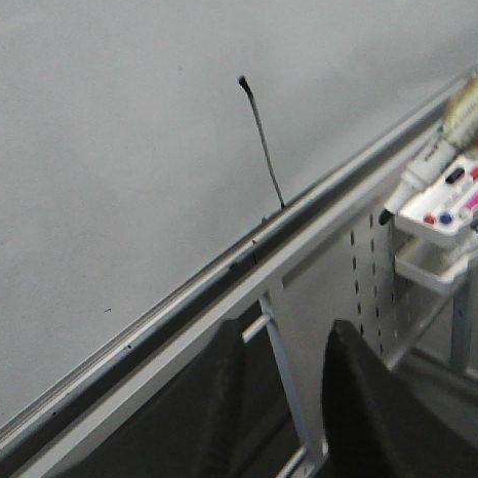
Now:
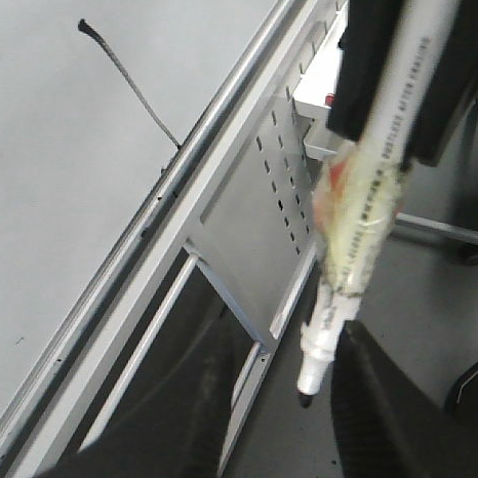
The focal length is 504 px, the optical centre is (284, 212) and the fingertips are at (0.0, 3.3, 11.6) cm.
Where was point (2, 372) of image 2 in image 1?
[85, 330]
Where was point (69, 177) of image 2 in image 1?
[193, 186]
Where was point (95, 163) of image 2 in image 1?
[215, 185]
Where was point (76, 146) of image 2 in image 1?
[206, 163]
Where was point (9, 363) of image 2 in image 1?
[93, 325]
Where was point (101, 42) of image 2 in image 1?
[250, 97]
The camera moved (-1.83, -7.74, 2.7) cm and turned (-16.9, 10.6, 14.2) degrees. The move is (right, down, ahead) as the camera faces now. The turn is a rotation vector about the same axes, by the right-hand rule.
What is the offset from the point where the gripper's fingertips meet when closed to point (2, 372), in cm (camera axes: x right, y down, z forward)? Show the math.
Match in image 1: (85, 330)
Lens distortion: small
Without the rotation = (85, 330) rotated by (16.9, -10.6, -14.2) degrees = (-2, 243)
Parallax in y = 243 - 372 = -129 px
Pixels from centre = 243 - 212 = 31 px
Depth = (focal length × move down - pixels from centre × move ahead) / parallax = (504 × (-7.74) - 31 × 2.7) / (-129) = (-3900.96 - 83.7) / (-129) = -3984.66 / (-129) = 30.9 cm
Right of the camera ≈ -17.1 cm
Down from the camera ≈ 9.7 cm
From the fingertips = (right, down, depth) - fingertips = (-17.1, 9.7, 30.9) - (0.0, 3.3, 11.6) = (-17.1, 6.4, 19.3) cm
Between the fingers? no
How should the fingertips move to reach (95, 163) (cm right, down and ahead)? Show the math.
Match in image 1: (215, 185)
Lens distortion: small
Without the rotation = (215, 185) rotated by (16.9, -10.6, -14.2) degrees = (85, 58)
Parallax in y = 58 - 163 = -105 px
Pixels from centre = 58 - 212 = -154 px
Depth = (focal length × move down - pixels from centre × move ahead) / parallax = (504 × (-7.74) - (-154) × 2.7) / (-105) = (-3900.96 - (-415.8)) / (-105) = -3485.16 / (-105) = 33.2 cm
Right of the camera = (x - centre x) × depth / focal length = (95 - 284) × 33.2 / 504 = -12.5 cm
Down from the camera = (y - centre y) × depth / focal length = (163 - 212) × 33.2 / 504 = -3.2 cm
From the fingertips = (right, down, depth) - fingertips = (-12.5, -3.2, 33.2) - (0.0, 3.3, 11.6) = (-12.5, -6.5, 21.6) cm
Between the fingers? no
